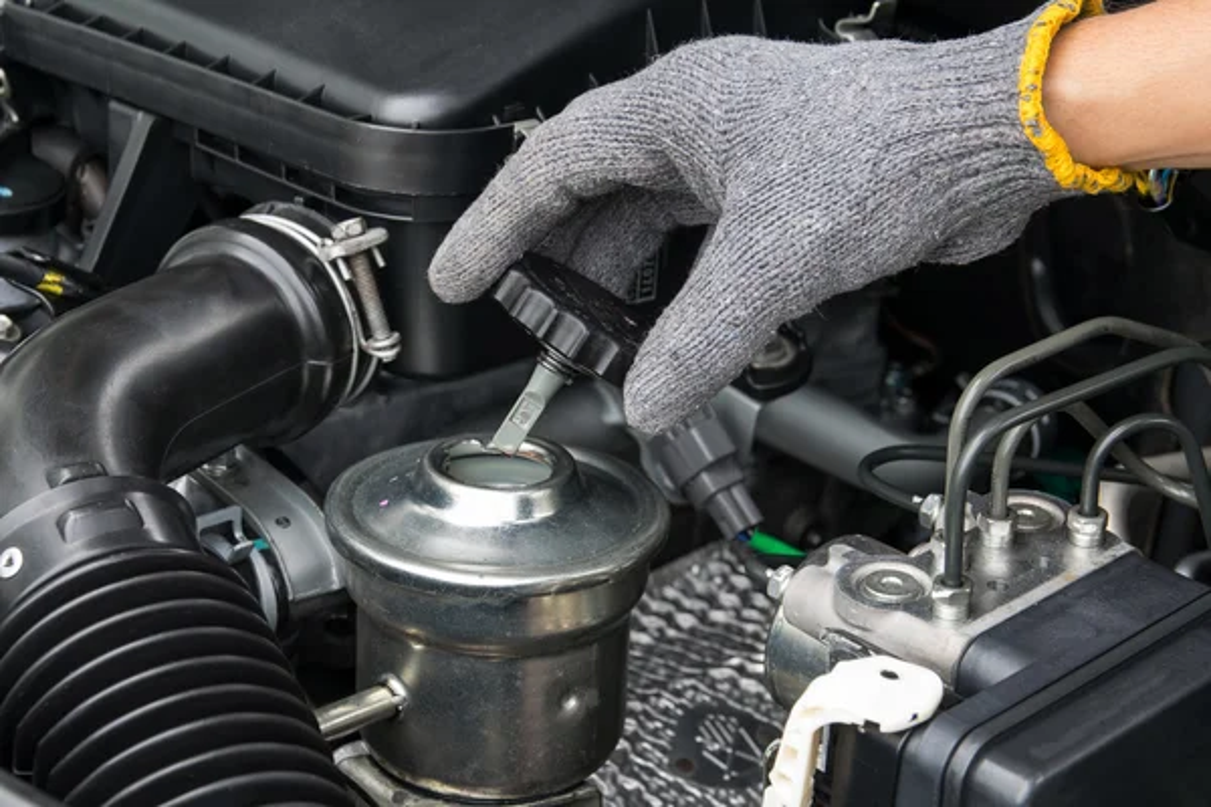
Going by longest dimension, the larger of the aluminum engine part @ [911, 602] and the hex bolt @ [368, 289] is the aluminum engine part.
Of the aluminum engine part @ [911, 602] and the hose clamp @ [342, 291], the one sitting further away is the hose clamp.
